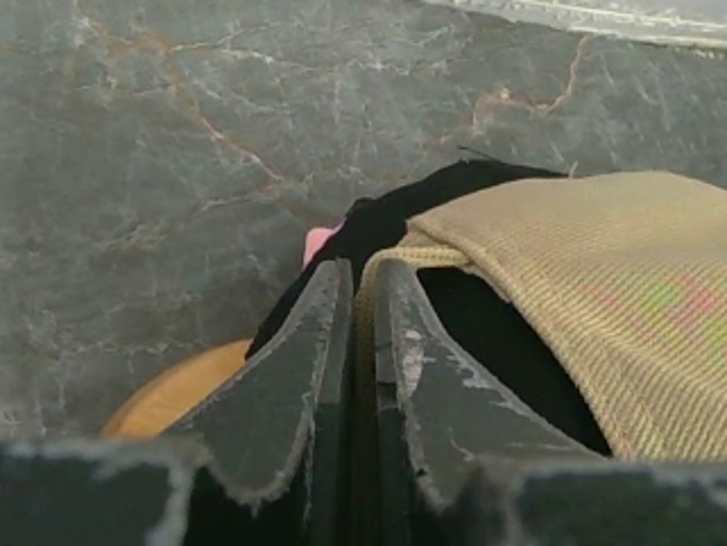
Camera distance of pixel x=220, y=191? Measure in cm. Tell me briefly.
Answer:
The photo places pixel x=220, y=191 at a depth of 35.0 cm.
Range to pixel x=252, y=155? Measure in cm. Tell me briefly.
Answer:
Pixel x=252, y=155 lies at roughly 35.9 cm from the camera.
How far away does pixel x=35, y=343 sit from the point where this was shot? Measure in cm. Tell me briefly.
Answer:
Looking through the camera, pixel x=35, y=343 is about 30.7 cm away.
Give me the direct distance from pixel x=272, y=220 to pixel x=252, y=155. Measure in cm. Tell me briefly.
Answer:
From pixel x=272, y=220 to pixel x=252, y=155 it is 2.8 cm.
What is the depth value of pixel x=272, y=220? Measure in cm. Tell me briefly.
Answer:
The z-distance from the camera to pixel x=272, y=220 is 35.9 cm.
